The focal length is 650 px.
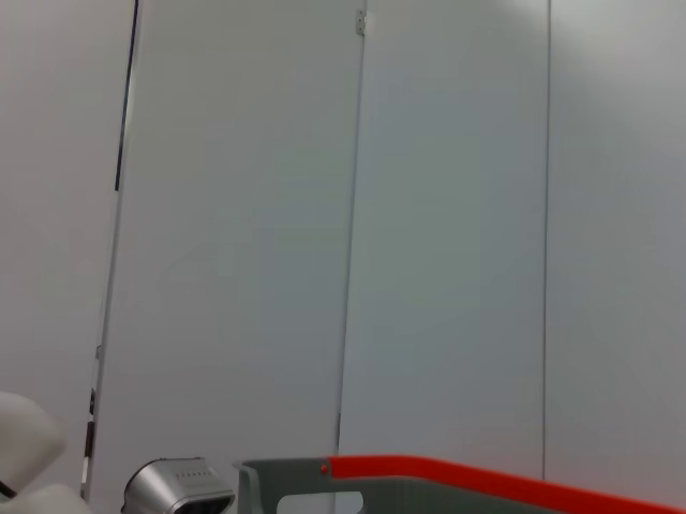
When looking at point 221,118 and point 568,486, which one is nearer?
point 568,486

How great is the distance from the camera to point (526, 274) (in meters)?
0.753

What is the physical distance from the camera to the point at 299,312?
3.175ft

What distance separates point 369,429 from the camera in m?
0.928

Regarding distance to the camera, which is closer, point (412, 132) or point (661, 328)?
point (661, 328)

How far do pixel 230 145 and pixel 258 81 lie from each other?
10.9 centimetres

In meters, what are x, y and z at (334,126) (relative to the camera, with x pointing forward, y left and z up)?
(1.023, 0.023, 0.209)

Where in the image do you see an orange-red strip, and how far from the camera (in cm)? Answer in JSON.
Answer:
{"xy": [483, 481], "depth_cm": 69.4}

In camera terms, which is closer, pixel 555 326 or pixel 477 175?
pixel 555 326

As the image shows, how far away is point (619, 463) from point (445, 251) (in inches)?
13.38

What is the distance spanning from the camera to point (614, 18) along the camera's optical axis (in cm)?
73.6

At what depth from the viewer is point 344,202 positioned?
3.348 feet

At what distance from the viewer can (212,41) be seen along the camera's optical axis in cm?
93.8

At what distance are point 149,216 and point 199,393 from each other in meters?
0.249

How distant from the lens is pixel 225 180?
0.929 m

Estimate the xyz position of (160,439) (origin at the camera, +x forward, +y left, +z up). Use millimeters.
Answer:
(855, 248, -236)

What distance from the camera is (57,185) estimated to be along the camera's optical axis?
0.824m

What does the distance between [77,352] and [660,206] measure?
690 mm
